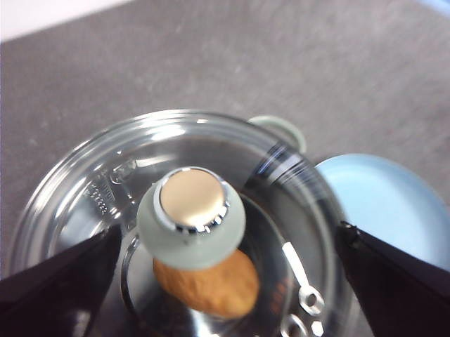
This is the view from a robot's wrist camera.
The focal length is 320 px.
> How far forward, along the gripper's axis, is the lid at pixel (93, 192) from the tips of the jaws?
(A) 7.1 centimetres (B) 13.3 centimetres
B
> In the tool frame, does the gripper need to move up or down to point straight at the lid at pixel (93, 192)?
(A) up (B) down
B
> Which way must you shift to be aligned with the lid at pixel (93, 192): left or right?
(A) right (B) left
B
